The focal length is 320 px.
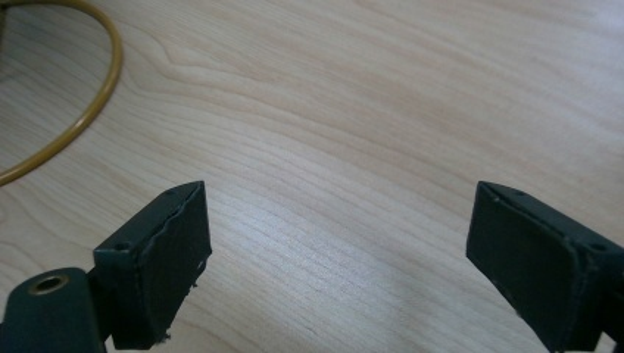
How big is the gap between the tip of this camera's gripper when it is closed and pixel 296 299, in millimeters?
57

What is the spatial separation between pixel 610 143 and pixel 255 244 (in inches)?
7.45

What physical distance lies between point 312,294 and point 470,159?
105mm

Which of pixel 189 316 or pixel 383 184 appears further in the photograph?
pixel 383 184

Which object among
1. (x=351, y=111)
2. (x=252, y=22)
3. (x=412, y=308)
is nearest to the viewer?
(x=412, y=308)

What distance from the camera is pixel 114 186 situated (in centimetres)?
16.7

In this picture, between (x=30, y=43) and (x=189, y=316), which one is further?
(x=30, y=43)

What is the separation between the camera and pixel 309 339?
5.20 inches

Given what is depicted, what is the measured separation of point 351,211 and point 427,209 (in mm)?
37

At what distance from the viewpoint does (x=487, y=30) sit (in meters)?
0.21

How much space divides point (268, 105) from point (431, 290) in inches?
5.07

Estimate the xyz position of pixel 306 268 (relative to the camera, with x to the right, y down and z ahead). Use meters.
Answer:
(-0.002, 0.042, 0.146)

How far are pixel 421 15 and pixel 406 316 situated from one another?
0.19 meters

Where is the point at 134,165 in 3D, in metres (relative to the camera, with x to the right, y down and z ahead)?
(-0.095, -0.006, 0.172)

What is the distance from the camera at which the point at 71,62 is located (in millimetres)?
210

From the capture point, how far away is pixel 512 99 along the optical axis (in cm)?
18.1

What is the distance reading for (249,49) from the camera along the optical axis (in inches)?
8.18

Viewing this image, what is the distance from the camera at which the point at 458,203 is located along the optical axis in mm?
155

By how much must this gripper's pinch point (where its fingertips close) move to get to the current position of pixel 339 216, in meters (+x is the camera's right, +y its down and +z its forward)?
(0.005, 0.013, 0.043)

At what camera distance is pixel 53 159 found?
176 millimetres

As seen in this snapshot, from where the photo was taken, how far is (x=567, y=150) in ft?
0.54

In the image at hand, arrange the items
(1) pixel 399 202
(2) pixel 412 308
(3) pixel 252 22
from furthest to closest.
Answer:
1. (3) pixel 252 22
2. (1) pixel 399 202
3. (2) pixel 412 308

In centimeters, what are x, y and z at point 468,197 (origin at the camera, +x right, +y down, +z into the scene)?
(7.7, 1.1, 15.7)

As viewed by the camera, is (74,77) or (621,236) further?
(74,77)

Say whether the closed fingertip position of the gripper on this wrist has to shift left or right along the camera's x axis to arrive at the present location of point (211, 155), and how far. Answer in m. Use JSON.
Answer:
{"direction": "left", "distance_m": 0.063}

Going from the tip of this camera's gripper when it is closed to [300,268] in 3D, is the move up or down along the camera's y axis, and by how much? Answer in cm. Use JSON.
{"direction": "down", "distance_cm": 3.6}

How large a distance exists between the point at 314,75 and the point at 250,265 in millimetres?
117
